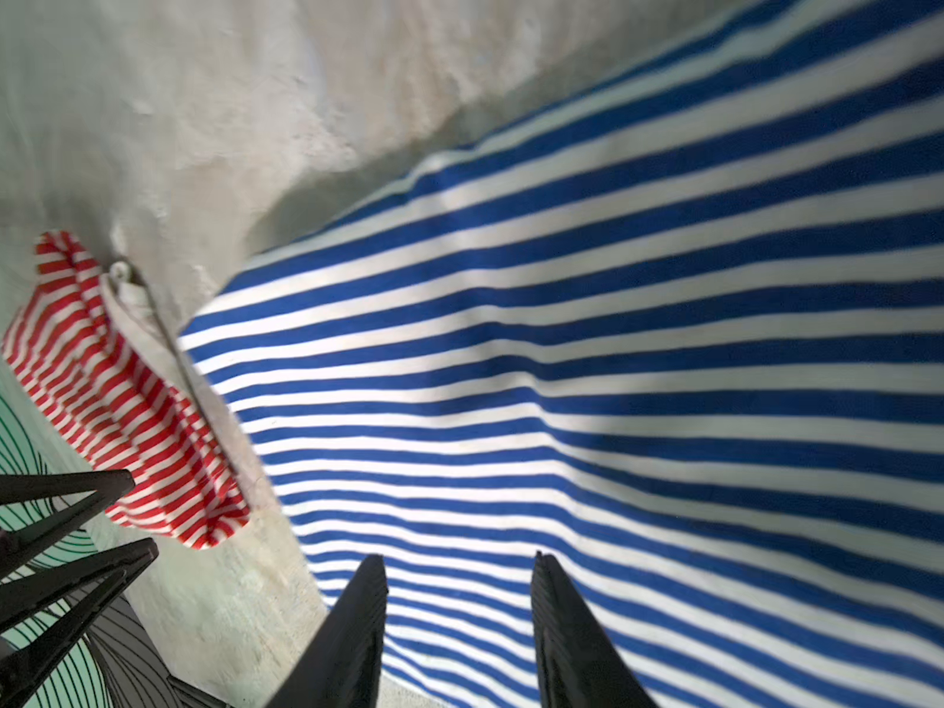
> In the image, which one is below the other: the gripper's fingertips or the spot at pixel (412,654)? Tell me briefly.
The spot at pixel (412,654) appears below the gripper's fingertips in the image.
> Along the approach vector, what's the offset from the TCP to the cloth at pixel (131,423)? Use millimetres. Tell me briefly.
The cloth at pixel (131,423): 126 mm.
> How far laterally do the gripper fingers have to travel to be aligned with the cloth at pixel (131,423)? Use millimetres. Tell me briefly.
From here, 183 mm to the left.
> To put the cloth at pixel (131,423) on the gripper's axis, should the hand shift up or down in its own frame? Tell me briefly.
Move down.
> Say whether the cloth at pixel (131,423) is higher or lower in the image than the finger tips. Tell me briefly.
The cloth at pixel (131,423) is higher in the image.
